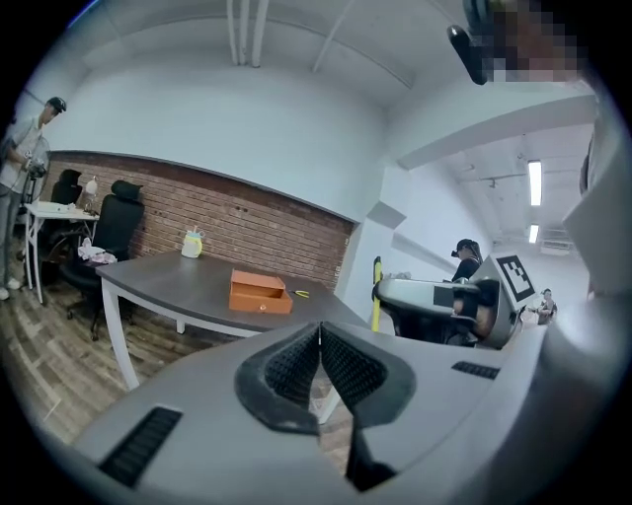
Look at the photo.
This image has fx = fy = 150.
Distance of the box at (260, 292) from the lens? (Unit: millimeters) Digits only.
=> 635
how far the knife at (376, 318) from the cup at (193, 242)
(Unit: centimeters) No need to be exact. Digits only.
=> 111
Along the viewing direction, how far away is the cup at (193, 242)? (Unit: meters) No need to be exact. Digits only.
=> 0.82
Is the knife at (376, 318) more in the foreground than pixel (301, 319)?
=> yes
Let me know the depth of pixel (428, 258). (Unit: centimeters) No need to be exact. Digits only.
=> 207
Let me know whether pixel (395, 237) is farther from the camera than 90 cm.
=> yes
